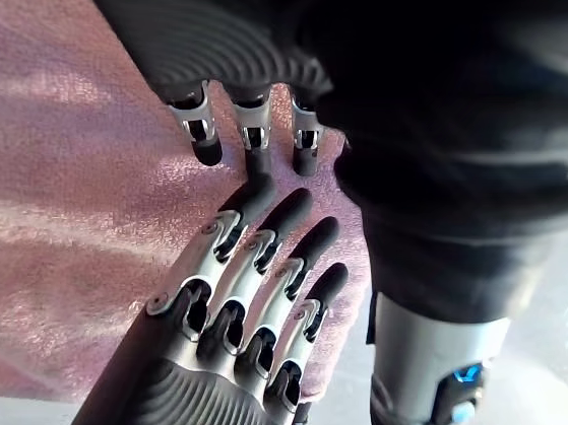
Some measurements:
Relative to the camera, the spot at pixel (384, 363) sits at a depth of 83 millimetres.
A string stretched from the spot at pixel (133, 187) to the spot at pixel (289, 293) would measure 113 millimetres.
The direct distance between the spot at pixel (142, 317) and the spot at pixel (23, 265) works out to 129 millimetres.
The range from the camera to the spot at pixel (133, 187) is 184 millimetres.
Along the optical axis, the spot at pixel (68, 159) lies beyond the spot at pixel (485, 251) by 116 millimetres.
Out of the spot at pixel (142, 317) and the spot at pixel (289, 293), closest to the camera is the spot at pixel (142, 317).
The camera depth at the spot at pixel (23, 265) is 188 millimetres.
The straight-line distance between the spot at pixel (68, 159) and the spot at pixel (485, 251) is 197 millimetres.
